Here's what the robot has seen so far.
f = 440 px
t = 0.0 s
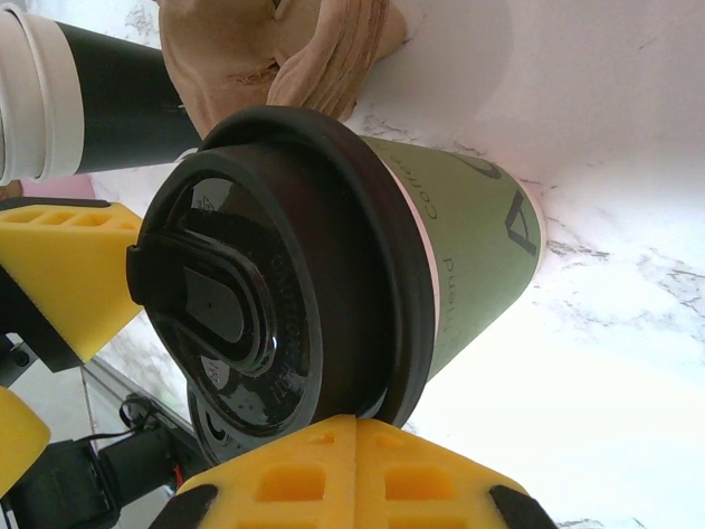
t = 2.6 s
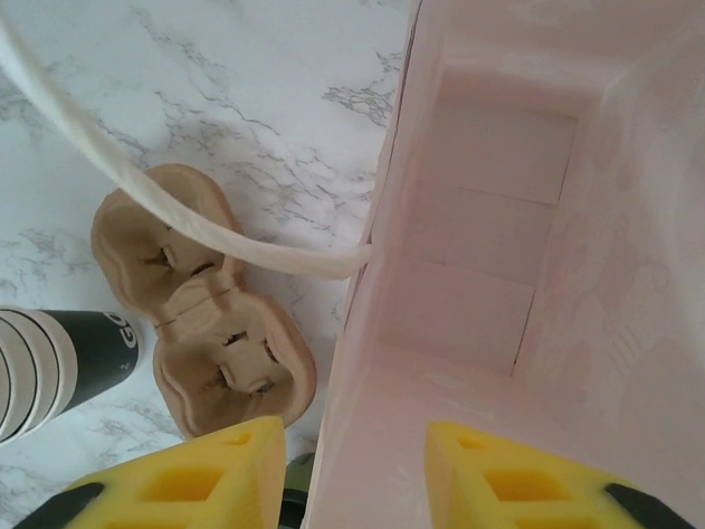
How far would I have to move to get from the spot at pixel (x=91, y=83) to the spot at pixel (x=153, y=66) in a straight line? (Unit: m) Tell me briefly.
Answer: approx 0.063 m
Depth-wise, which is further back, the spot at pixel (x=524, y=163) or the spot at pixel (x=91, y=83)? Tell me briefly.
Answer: It would be the spot at pixel (x=91, y=83).
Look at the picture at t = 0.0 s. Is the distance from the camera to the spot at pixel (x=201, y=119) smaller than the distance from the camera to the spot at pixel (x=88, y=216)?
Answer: no
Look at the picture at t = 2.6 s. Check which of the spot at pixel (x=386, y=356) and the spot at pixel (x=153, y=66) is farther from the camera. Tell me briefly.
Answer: I'd go with the spot at pixel (x=153, y=66).
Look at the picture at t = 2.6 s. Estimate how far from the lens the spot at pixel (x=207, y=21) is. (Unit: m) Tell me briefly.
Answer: 0.388 m.
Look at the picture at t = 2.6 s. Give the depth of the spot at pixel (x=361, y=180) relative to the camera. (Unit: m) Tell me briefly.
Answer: Close to 0.366 m.
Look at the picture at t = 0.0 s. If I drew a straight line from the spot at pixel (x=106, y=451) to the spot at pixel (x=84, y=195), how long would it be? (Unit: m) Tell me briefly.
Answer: About 0.278 m.
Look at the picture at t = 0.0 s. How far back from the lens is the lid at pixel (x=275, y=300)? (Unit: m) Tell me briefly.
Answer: The depth is 0.086 m.
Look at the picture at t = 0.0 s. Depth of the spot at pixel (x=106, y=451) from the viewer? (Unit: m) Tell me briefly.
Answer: Around 0.431 m.
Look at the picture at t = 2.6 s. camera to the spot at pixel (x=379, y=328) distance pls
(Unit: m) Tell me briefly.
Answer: It's roughly 0.361 m from the lens.
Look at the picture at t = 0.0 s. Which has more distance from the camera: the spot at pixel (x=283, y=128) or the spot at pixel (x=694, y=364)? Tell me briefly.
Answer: The more distant is the spot at pixel (x=694, y=364).
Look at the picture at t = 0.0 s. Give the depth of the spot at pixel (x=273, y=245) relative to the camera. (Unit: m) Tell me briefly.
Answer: It's about 0.085 m away.
